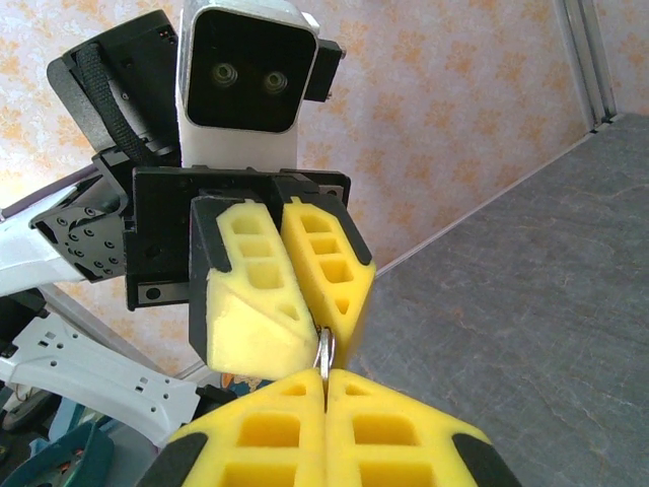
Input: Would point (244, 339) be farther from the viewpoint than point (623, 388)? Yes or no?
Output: No
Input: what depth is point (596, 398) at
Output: Approx. 37.4 cm
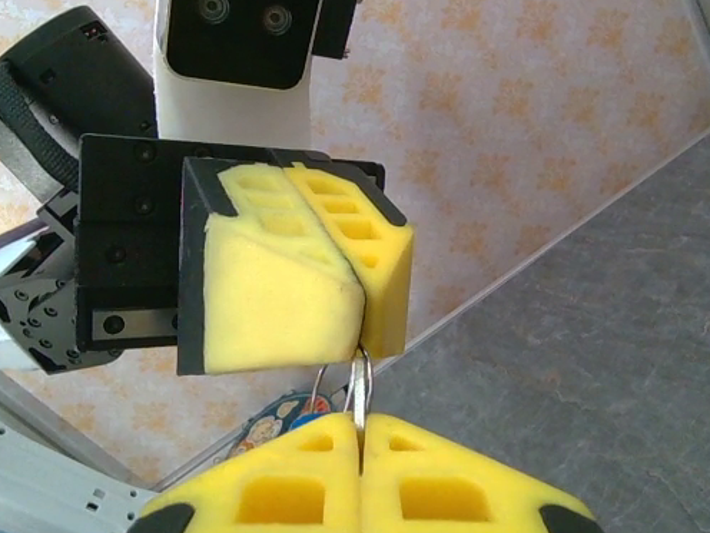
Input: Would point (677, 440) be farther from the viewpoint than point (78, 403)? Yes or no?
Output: No
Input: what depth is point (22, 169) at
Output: Approx. 23.6 cm
